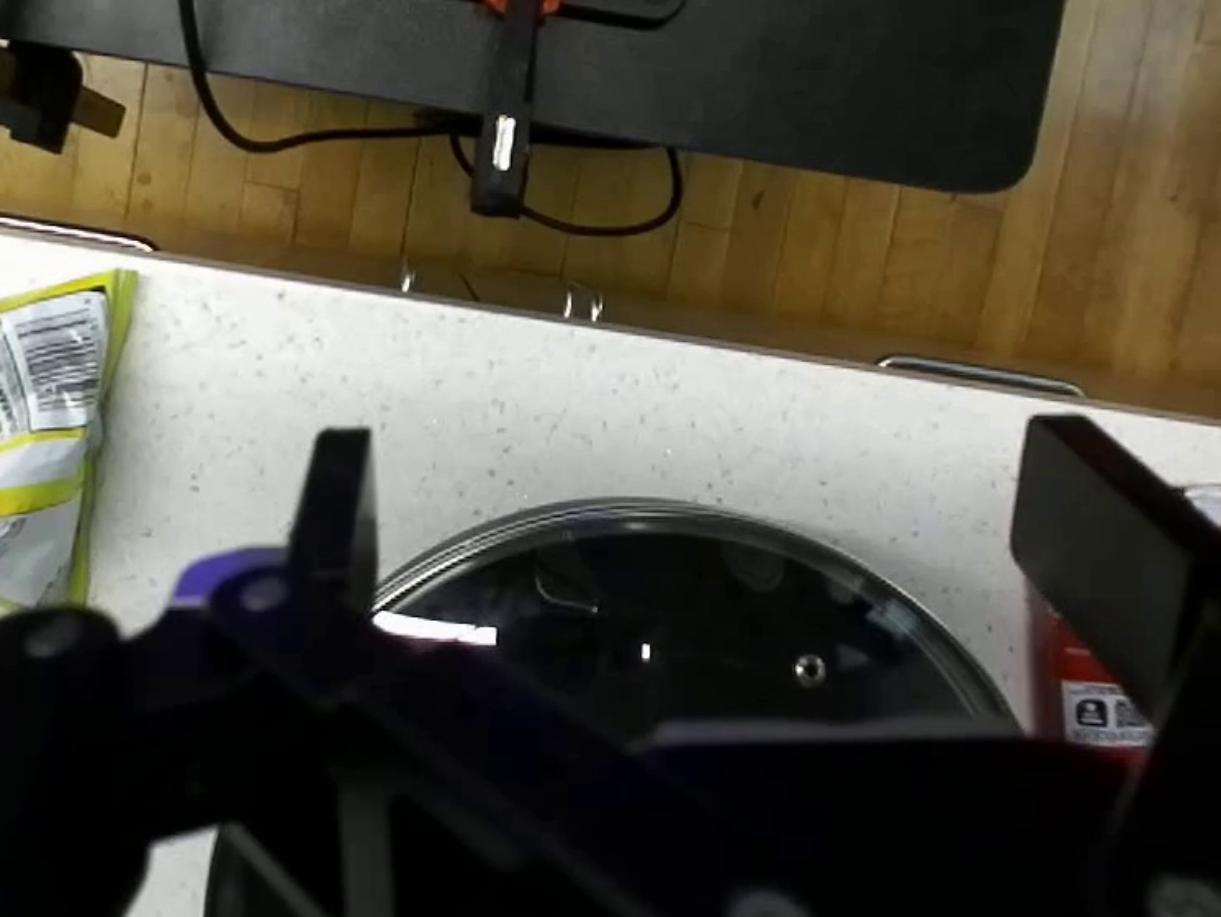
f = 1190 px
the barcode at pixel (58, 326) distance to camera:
38.8 cm
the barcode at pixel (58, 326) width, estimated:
2.7 cm
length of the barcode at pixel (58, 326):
4.2 cm
